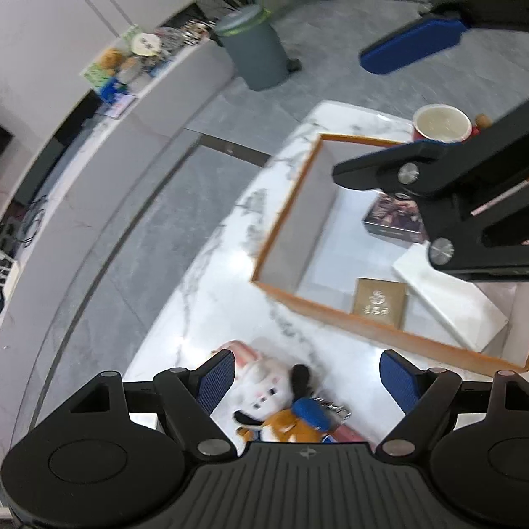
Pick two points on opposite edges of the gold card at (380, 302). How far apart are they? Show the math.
Physical size ≈ 5.3 cm
Endpoints: (353, 298), (405, 306)
Apparent size = √((405 − 353)² + (306 − 298)²) = 53 px
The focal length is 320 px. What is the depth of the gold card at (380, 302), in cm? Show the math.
Depth = focal length × physical size / apparent size = 320 × 5.3 / 53 = 32.0 cm
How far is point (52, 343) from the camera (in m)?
1.20
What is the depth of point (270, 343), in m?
0.38
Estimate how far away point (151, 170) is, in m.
1.34
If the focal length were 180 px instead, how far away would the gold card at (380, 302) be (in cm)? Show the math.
Depth = focal length × physical size / apparent size = 180 × 5.3 / 53 = 18.0 cm
